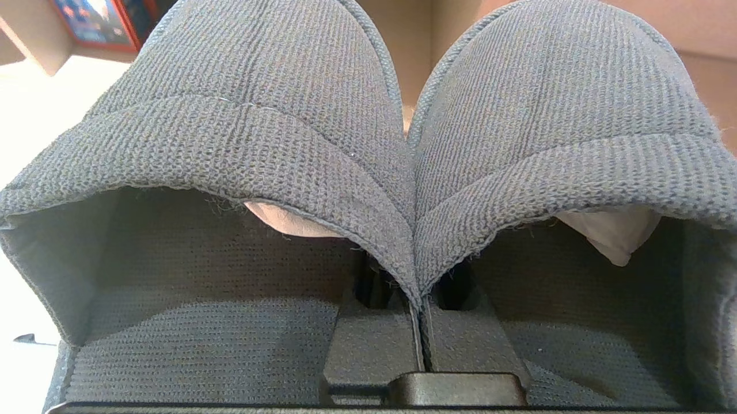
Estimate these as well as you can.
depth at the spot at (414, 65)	797 millimetres
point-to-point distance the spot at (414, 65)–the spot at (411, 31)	77 millimetres
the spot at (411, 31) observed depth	805 millimetres
